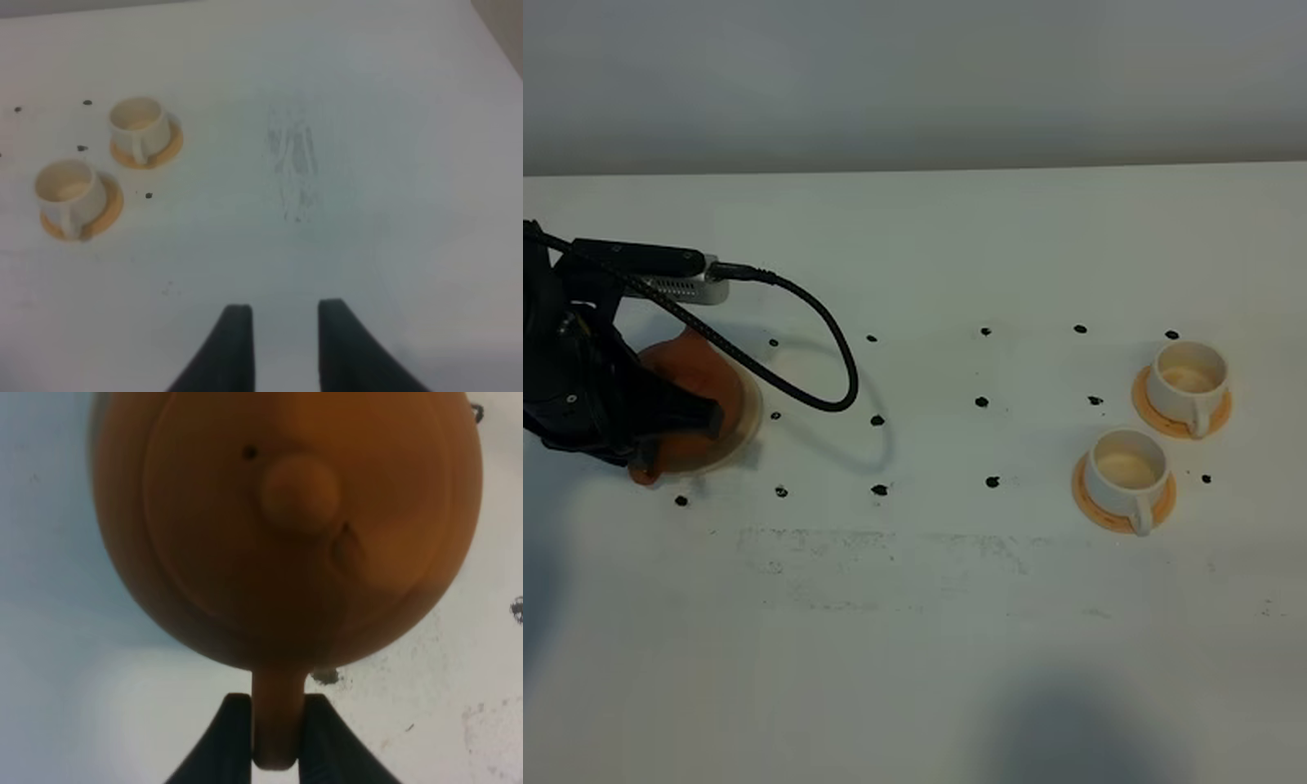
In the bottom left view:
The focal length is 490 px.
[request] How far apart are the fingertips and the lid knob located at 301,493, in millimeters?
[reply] 57 millimeters.
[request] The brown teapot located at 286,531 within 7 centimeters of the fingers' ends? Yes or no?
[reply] Yes.
